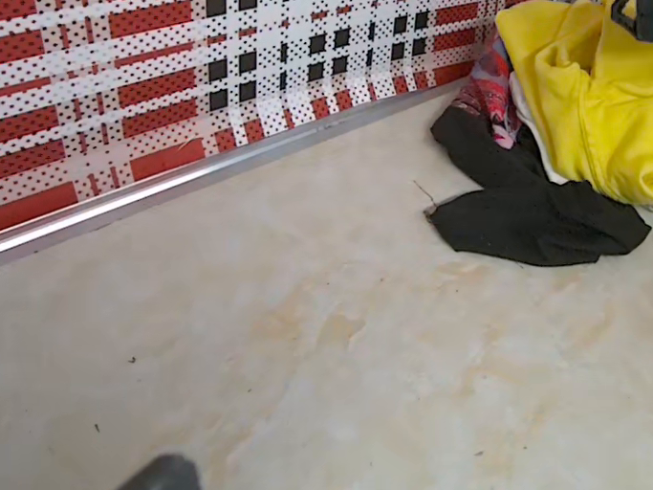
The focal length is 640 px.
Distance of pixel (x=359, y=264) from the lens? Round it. 59 centimetres
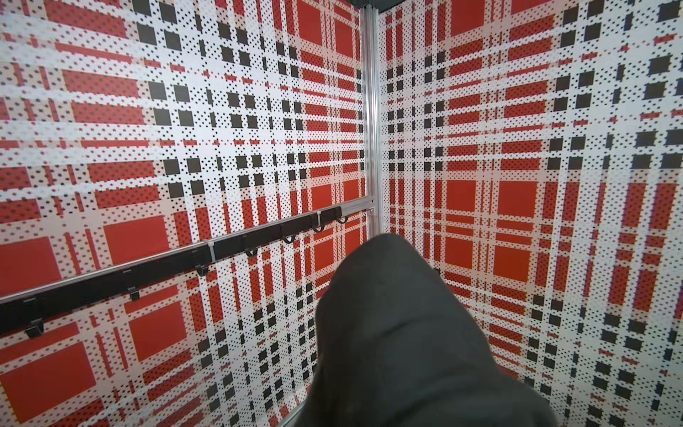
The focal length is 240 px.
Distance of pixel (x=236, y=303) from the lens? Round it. 49 centimetres
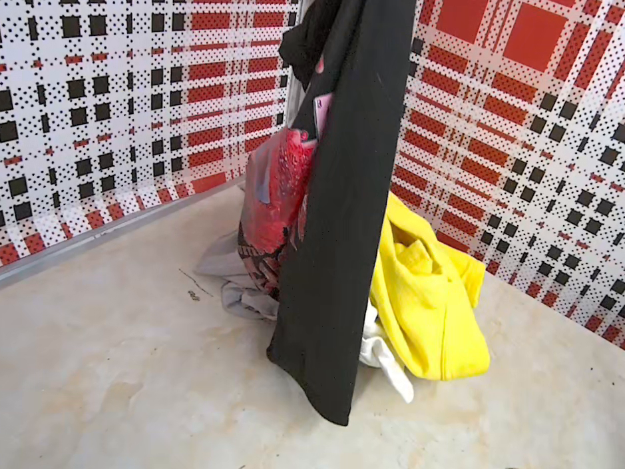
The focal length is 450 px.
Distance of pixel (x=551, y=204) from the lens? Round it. 68 centimetres
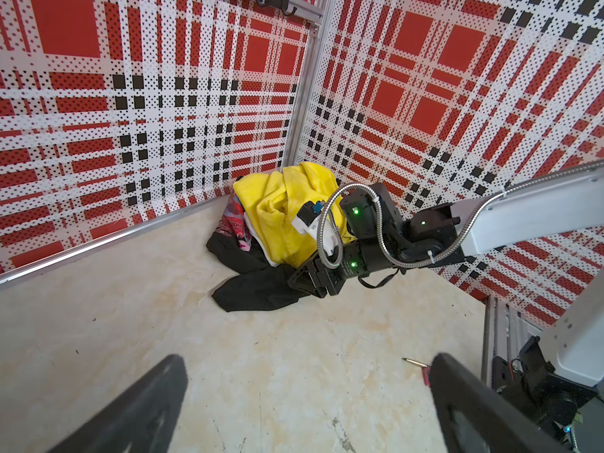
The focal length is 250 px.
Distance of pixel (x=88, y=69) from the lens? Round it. 40 centimetres
